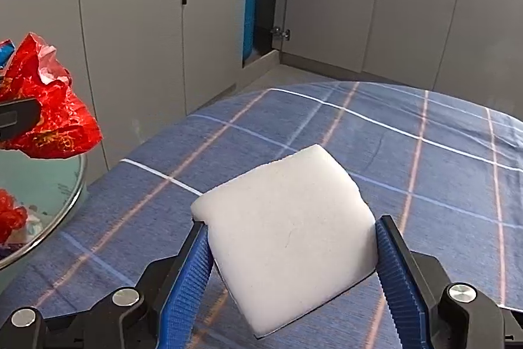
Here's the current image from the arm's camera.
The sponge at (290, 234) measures 2.1 inches across.
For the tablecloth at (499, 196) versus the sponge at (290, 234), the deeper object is the tablecloth.
